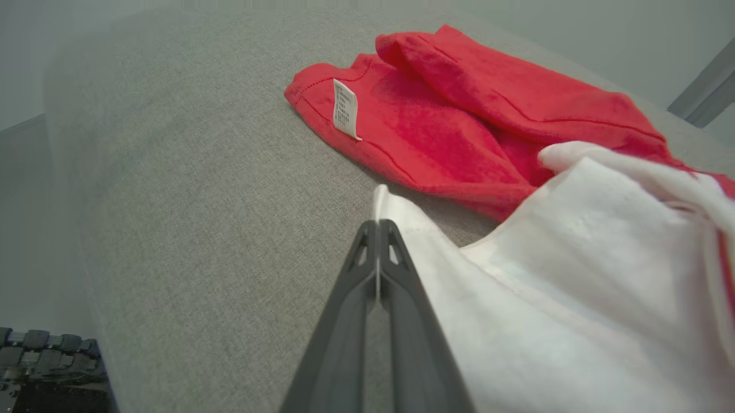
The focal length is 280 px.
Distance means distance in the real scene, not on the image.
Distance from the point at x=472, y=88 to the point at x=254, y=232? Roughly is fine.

About 0.15 m apart.

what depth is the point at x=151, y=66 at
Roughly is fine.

About 0.25 m from the camera.

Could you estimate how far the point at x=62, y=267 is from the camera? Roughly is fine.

Around 0.16 m.

